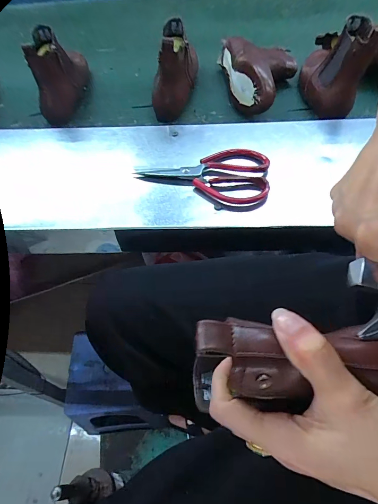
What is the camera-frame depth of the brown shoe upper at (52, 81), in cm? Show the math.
Edge pixels: (39, 24), (68, 123)
True span parallel to the image plane ≈ 20.9 cm
Apparent span = √((68 - 39)² + (123 - 24)²) = 103 px
Focal length ≈ 300 px
Depth = focal length · true span / apparent span = 300 · 20.9 / 103 = 60.9 cm
